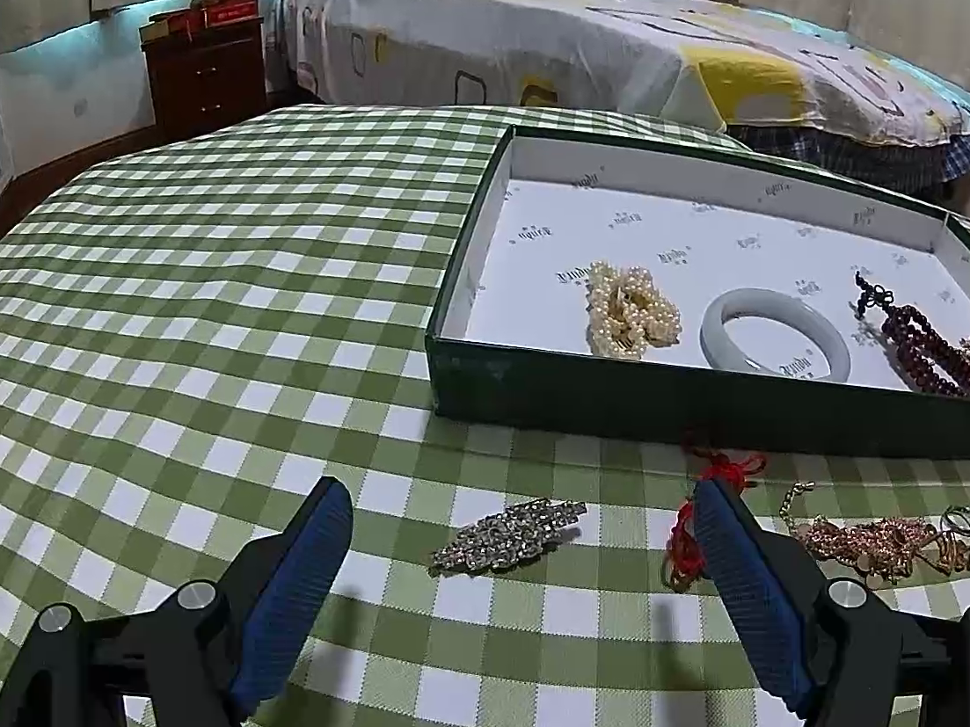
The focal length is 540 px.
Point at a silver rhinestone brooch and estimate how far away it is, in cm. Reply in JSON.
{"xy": [512, 534], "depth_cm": 14.2}
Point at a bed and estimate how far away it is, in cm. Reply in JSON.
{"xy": [612, 34], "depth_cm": 53.9}
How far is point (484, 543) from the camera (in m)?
0.139
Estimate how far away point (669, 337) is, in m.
0.217
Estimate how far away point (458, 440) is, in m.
0.174
